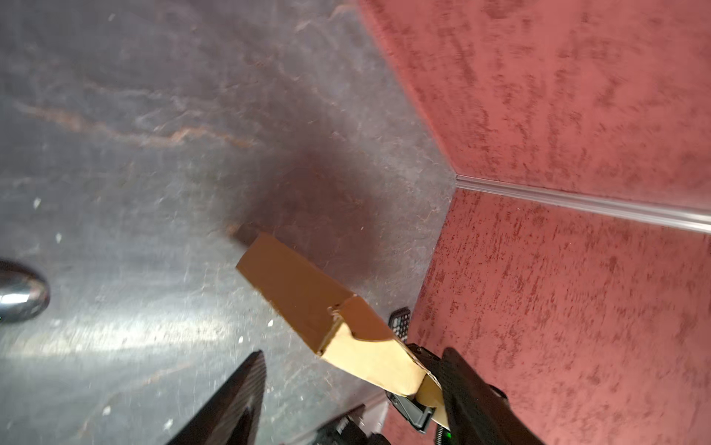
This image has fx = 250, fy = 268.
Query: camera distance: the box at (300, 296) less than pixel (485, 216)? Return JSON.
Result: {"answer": true}
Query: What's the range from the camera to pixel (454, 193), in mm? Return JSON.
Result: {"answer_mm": 960}
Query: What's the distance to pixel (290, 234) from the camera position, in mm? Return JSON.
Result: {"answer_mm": 392}
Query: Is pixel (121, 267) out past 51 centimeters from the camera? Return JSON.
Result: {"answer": false}
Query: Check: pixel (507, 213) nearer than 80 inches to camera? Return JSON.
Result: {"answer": true}
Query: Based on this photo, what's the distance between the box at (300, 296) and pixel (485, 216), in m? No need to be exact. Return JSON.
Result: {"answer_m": 0.83}
